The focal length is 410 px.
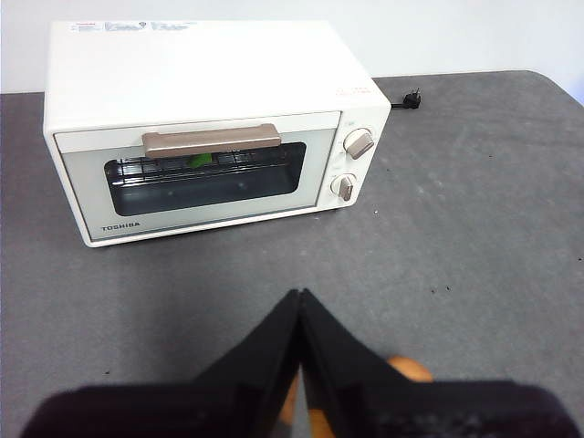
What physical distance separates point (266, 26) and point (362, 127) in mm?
203

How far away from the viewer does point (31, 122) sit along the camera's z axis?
0.671m

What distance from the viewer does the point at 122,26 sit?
0.504 m

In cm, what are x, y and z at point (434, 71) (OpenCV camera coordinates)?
(32.0, -35.0, 98.3)

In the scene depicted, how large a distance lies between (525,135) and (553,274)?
36.1 cm

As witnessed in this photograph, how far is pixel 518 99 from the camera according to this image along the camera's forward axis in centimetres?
96.2

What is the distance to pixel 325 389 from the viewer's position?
86 mm

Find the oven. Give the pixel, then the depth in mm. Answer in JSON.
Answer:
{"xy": [201, 68], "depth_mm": 468}

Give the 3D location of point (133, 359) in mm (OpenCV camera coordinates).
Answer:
(-180, 153, 453)

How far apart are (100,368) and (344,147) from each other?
370mm

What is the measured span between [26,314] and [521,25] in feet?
3.605

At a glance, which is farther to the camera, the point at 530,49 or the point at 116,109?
the point at 530,49

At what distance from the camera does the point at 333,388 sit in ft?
0.253

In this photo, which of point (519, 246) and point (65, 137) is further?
point (519, 246)

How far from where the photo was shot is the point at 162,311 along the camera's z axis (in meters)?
0.494

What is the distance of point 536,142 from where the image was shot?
85.1cm

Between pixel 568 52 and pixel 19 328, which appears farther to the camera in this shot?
pixel 568 52

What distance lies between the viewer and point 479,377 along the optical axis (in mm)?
499
